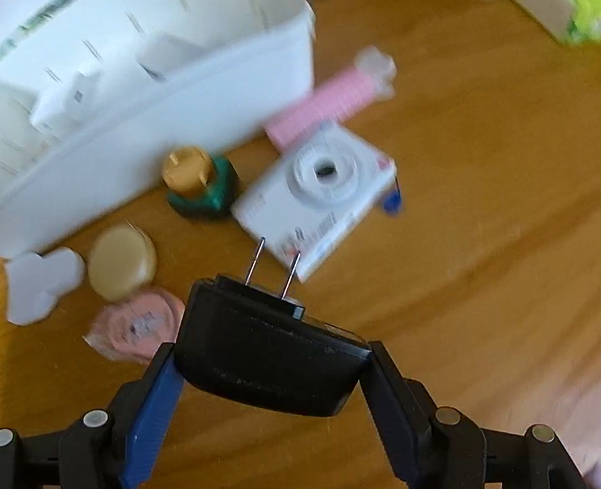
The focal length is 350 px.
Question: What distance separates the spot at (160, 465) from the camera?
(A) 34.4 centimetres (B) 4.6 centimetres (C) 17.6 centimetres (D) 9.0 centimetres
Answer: C

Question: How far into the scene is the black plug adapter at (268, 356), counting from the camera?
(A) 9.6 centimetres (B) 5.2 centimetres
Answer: A

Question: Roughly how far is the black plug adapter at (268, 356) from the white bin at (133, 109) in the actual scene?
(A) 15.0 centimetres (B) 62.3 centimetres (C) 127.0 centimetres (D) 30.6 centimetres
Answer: A

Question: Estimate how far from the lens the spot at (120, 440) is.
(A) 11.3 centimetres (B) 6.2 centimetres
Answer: B

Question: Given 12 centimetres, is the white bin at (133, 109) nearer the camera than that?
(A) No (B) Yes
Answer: A

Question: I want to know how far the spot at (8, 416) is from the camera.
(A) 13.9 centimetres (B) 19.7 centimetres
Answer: B

